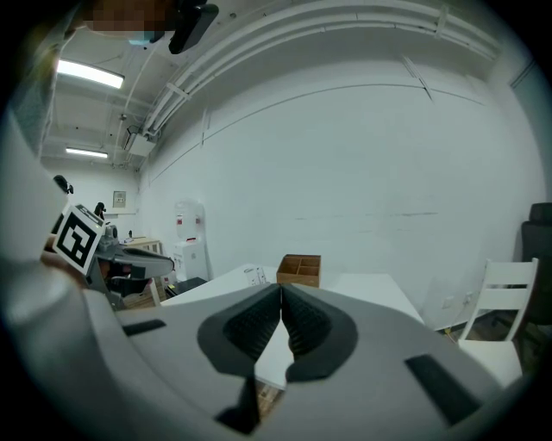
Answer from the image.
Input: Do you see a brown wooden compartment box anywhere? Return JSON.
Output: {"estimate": true}
